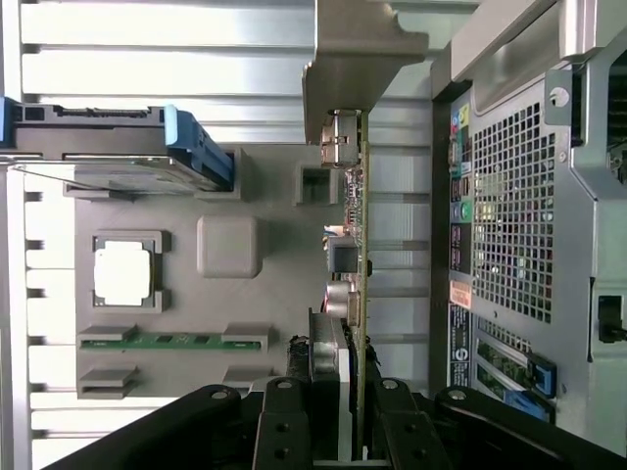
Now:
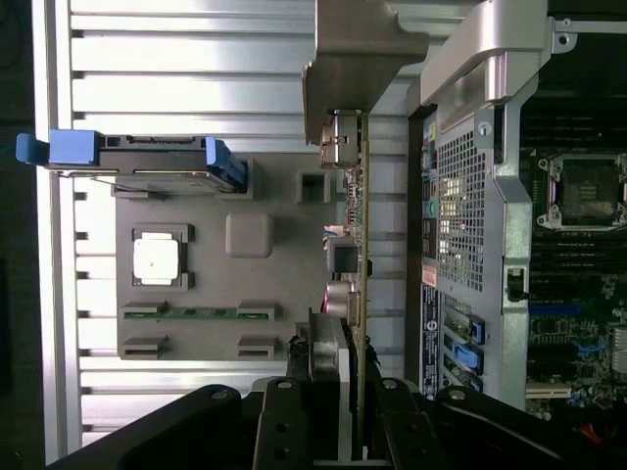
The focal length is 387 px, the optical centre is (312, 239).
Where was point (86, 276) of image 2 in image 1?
[40, 294]
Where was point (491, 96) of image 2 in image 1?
[569, 50]
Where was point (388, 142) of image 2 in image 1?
[405, 131]
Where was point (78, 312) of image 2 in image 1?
[30, 338]
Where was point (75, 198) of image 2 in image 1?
[27, 199]
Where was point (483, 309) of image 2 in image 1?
[553, 349]
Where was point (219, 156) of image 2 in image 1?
[185, 133]
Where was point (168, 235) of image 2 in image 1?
[138, 244]
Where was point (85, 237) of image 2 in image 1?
[40, 246]
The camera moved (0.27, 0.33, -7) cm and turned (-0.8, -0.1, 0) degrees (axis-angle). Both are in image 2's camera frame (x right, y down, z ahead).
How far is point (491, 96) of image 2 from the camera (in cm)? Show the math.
In image 1: (569, 50)
Lens distortion: small
Without the rotation = (569, 50) rotated by (0.8, 0.1, 0) degrees = (572, 43)
Parallax in x = 572 - 491 = 81 px
Pixels from centre = 572 - 312 = 260 px
Depth = (focal length * move right - pixels from centre * move ahead) / parallax = (387 * 0.27 - 260 * (-7)) / 81 = (104.49 - (-1820)) / 81 = 1924.49 / 81 = 23.8 cm
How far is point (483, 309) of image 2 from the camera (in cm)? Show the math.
In image 1: (553, 349)
Lens distortion: small
Without the rotation = (553, 349) rotated by (0.8, 0.1, 0) degrees = (553, 343)
Parallax in x = 553 - 483 = 70 px
Pixels from centre = 553 - 312 = 241 px
Depth = (focal length * move right - pixels from centre * move ahead) / parallax = (387 * 0.27 - 241 * (-7)) / 70 = (104.49 - (-1687)) / 70 = 1791.49 / 70 = 25.6 cm
